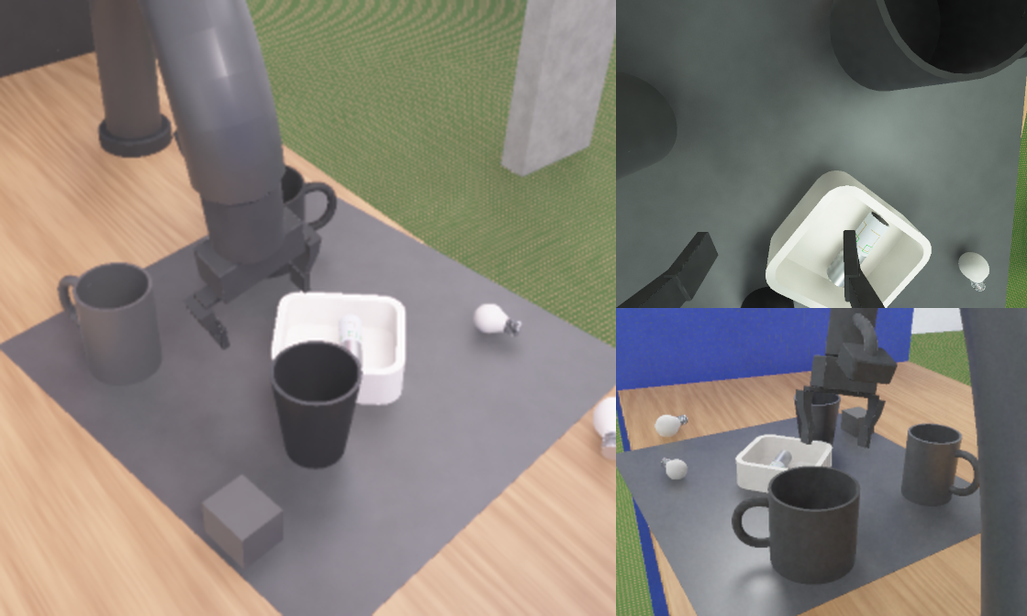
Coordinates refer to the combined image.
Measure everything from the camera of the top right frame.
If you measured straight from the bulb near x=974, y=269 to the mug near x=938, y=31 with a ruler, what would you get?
0.227 metres
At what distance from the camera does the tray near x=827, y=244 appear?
0.196 metres
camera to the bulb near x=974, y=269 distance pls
0.203 metres
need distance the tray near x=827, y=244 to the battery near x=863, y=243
0.037 metres
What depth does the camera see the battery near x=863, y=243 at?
0.178 metres
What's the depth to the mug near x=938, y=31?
0.165 metres
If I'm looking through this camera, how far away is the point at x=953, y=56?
0.142 metres
